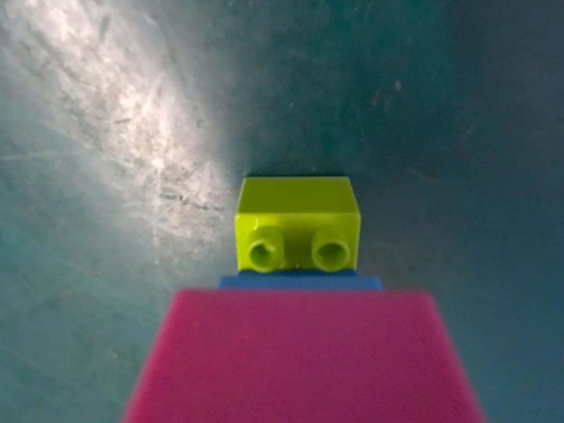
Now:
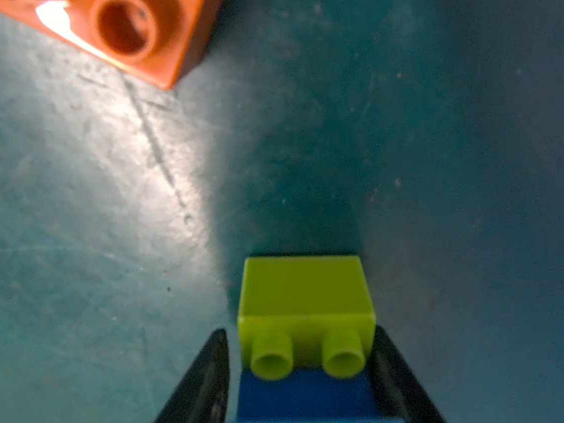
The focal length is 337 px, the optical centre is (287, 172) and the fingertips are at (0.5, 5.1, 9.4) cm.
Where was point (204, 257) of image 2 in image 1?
[215, 163]
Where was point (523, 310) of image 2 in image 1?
[513, 221]
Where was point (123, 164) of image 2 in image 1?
[140, 64]
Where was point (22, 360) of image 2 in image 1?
[37, 275]
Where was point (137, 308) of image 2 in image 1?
[149, 218]
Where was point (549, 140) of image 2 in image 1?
[537, 44]
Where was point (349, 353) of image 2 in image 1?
[335, 244]
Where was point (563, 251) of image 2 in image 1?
[550, 159]
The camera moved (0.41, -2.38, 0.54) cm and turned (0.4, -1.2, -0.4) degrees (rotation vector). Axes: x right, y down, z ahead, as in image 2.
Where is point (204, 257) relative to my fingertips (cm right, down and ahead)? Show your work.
Match in image 1: (215, 163)
Lens distortion: small
Corrected for the turn = (215, 163) rotated by (-0.4, 1.2, 0.4) degrees = (222, 165)
Shift in y = 165 - 257 = -92 px
Pixels from centre = 165 - 172 = -7 px
Depth = (focal length * move down - pixels from centre * move ahead) / shift = (337 * (-2.38) - (-7) * 0.54) / (-92) = (-802.06 - (-3.78)) / (-92) = -798.28 / (-92) = 8.7 cm
Right of the camera ~ -2.1 cm
Down from the camera ~ 2.0 cm
From the fingertips = (right, down, depth) - fingertips = (-2.1, 2.0, 8.7) - (0.5, 5.1, 9.4) = (-2.6, -3.1, -0.7) cm
If I closed now, would that point be between the fingertips? no
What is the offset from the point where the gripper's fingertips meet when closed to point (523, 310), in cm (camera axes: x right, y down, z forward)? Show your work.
Match in image 1: (513, 221)
Lens distortion: small
Corrected for the turn = (513, 221) rotated by (-0.4, 1.2, 0.4) degrees = (523, 226)
Shift in y = 226 - 310 = -84 px
Pixels from centre = 226 - 172 = 54 px
Depth = (focal length * move down - pixels from centre * move ahead) / shift = (337 * (-2.38) - 54 * 0.54) / (-84) = (-802.06 - 29.16) / (-84) = -831.22 / (-84) = 9.9 cm
Right of the camera ~ 6.9 cm
Down from the camera ~ 3.8 cm
From the fingertips = (right, down, depth) - fingertips = (6.9, 3.8, 9.9) - (0.5, 5.1, 9.4) = (6.4, -1.3, 0.5) cm
If I closed now, would that point be between the fingertips? no
